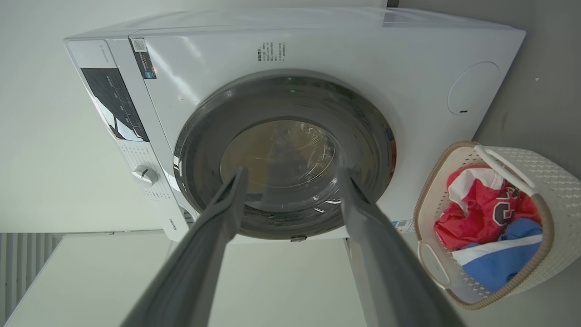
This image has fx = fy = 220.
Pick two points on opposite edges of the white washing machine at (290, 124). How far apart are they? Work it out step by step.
Physical size ≈ 82.2 cm
Edge pixels: (107, 126), (479, 123)
Apparent size = sqrt((479 - 107)^2 + (126 - 123)^2) = 372 px
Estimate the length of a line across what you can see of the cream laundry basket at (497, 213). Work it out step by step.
Physical size ≈ 25.1 cm
Edge pixels: (497, 147), (497, 299)
Apparent size = 299 - 147 = 152 px
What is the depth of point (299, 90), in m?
0.374
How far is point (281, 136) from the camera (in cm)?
52.9
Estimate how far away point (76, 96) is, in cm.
91.6
